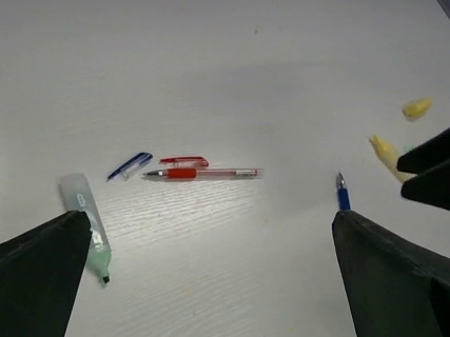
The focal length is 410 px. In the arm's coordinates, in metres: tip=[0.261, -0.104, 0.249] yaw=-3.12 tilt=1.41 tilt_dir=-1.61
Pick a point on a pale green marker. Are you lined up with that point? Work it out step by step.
Pale green marker: pixel (74, 187)
Where the gripper would land, going straight down: (121, 323)
Gap right in the image ≈ -0.058 m
Gap up in the image ≈ 0.113 m
Image right, in the arm's axes = (cos(yaw), sin(yaw)) = (cos(-3.12), sin(-3.12)) = (-1.000, -0.022)
Image up, in the arm's axes = (-sin(yaw), cos(yaw)) = (0.022, -1.000)
Move = gap right * image right + gap up * image up = -0.058 * (-1.000, -0.022) + 0.113 * (0.022, -1.000) = (0.060, -0.112) m
Target = tip + move = (0.261, -0.104) + (0.060, -0.112) = (0.321, -0.216) m
Distance to move = sqrt(0.060^2 + (-0.112)^2) = 0.127 m
Lined up (within 0.02 m)? 0.127 >= 0.02, so no
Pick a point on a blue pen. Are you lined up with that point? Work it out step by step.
Blue pen: pixel (341, 189)
Where the gripper would land, going straight down: (121, 323)
Gap right in the image ≈ 0.240 m
Gap up in the image ≈ 0.165 m
Image right, in the arm's axes = (cos(yaw), sin(yaw)) = (cos(-3.12), sin(-3.12)) = (-1.000, -0.022)
Image up, in the arm's axes = (-sin(yaw), cos(yaw)) = (0.022, -1.000)
Move = gap right * image right + gap up * image up = 0.240 * (-1.000, -0.022) + 0.165 * (0.022, -1.000) = (-0.236, -0.170) m
Target = tip + move = (0.261, -0.104) + (-0.236, -0.170) = (0.025, -0.274) m
Distance to move = sqrt((-0.236)^2 + (-0.170)^2) = 0.291 m
Lined up (within 0.02 m)? 0.291 >= 0.02, so no
